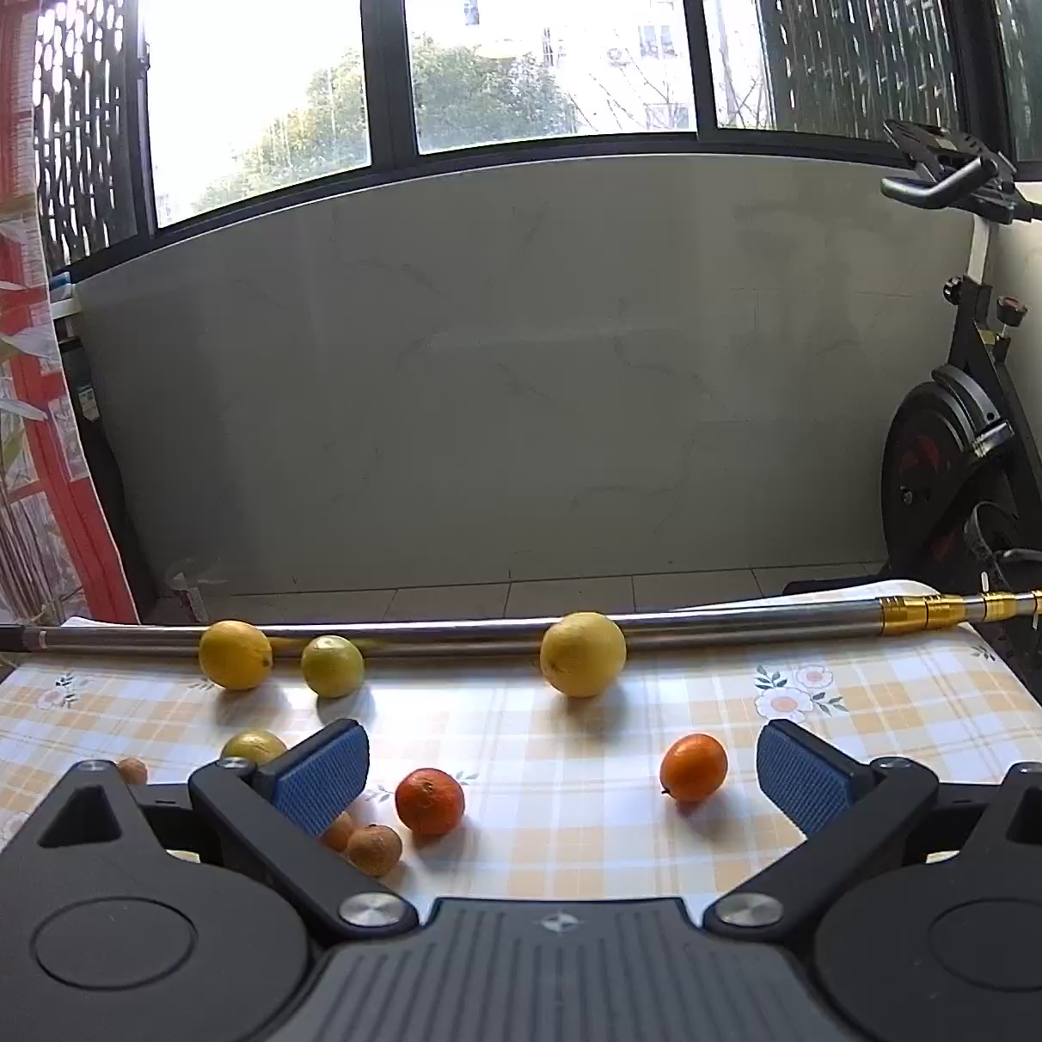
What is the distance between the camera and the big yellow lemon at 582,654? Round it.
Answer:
roughly 41 cm
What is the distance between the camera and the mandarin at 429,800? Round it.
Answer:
roughly 32 cm
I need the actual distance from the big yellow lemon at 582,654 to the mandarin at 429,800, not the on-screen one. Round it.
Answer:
roughly 14 cm
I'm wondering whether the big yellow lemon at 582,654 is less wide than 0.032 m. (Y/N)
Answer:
N
